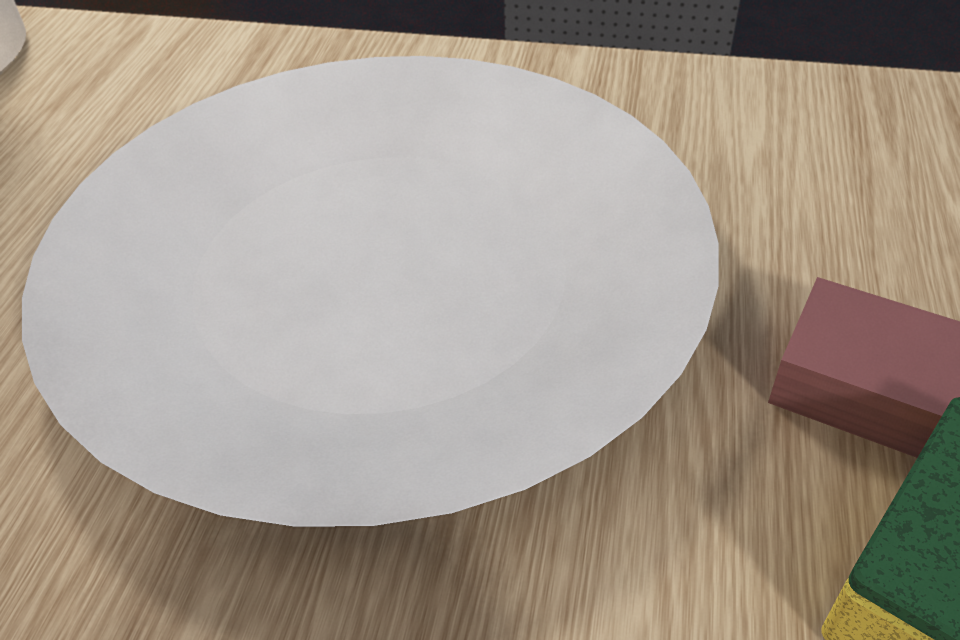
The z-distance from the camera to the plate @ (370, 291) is 280 mm.
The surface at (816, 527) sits 223 mm from the camera.
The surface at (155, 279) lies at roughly 281 mm from the camera.
